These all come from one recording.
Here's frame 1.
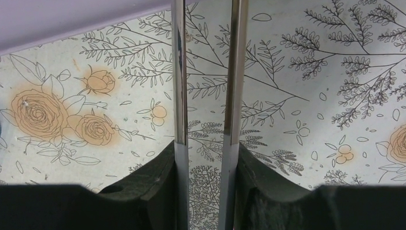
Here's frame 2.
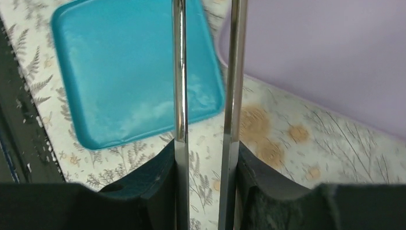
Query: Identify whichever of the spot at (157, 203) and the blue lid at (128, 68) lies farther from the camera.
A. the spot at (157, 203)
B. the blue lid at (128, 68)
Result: B.
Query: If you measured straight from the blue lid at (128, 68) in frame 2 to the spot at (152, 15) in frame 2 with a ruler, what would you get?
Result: 3 in.
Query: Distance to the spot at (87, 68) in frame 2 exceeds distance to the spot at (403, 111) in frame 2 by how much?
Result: 2 in.
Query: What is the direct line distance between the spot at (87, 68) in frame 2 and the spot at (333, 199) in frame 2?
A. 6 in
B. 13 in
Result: B.
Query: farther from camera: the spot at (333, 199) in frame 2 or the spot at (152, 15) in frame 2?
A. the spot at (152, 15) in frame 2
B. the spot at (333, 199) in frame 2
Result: A.
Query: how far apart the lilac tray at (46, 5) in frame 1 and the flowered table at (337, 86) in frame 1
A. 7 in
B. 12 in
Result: A.
